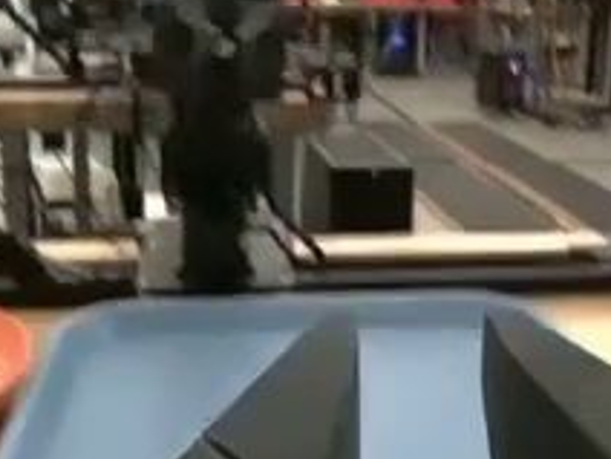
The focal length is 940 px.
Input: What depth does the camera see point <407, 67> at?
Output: Approximately 560.5 cm
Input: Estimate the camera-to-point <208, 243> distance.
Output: Approximately 77.5 cm
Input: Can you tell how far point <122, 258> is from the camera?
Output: Approximately 83.1 cm
